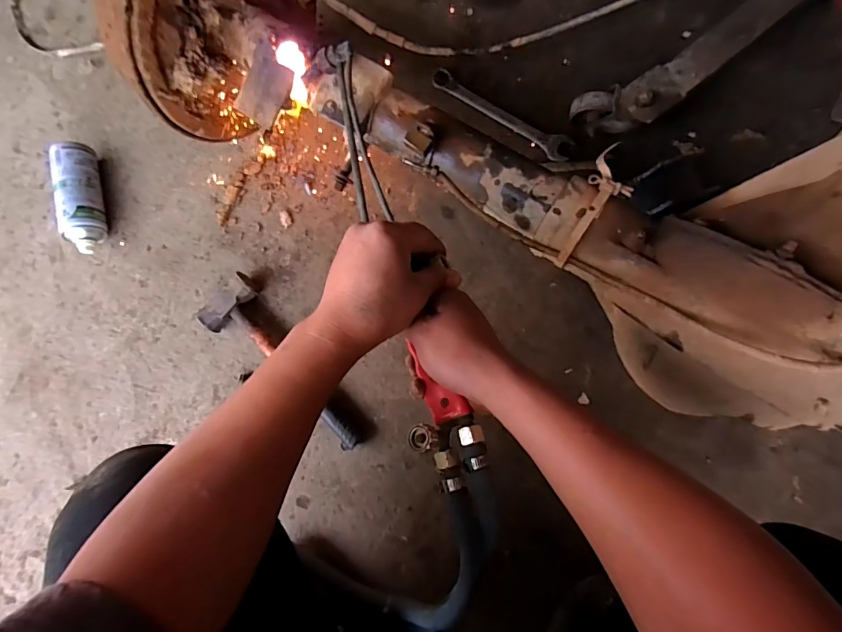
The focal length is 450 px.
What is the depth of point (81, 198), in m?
0.73
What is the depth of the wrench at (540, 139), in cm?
71.1
